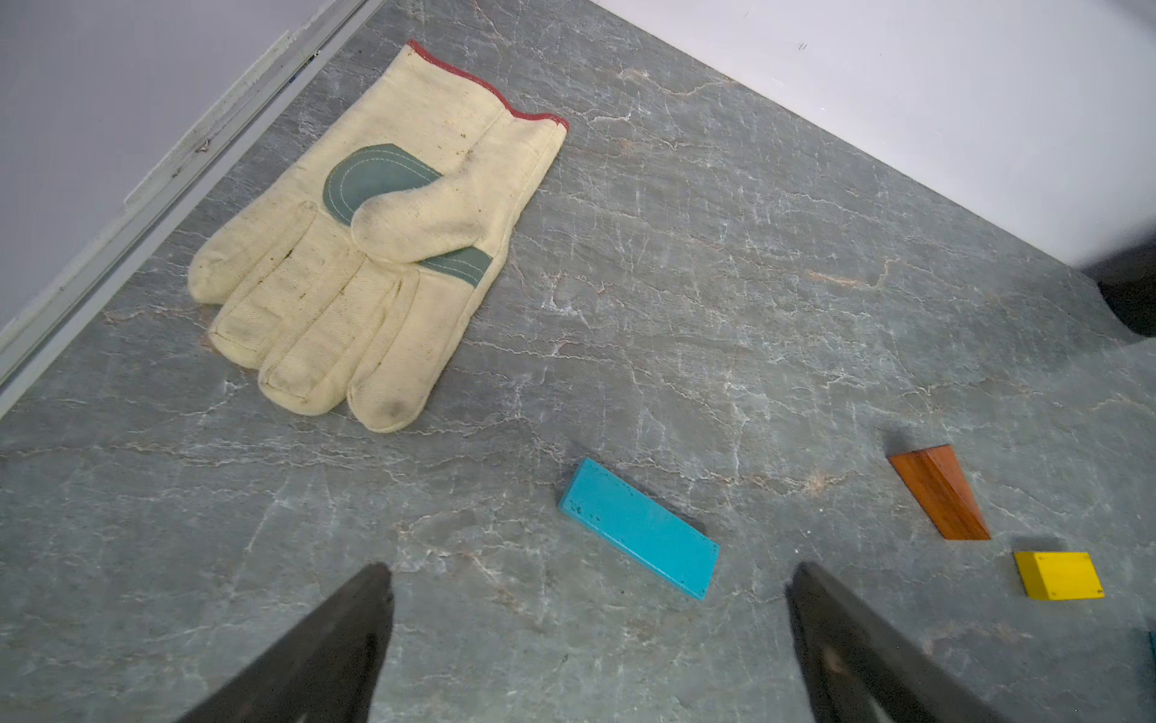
Side to side, the width of the teal bar at (604, 503) is about 2.9 cm.
The true length of the teal bar at (604, 503), not its pixel size, is 9.1 cm.
From the viewpoint of this photo, the teal bar at (604, 503) is 22.1 cm away.
Looking through the camera, the yellow brick at (1057, 576) is about 28.9 cm away.
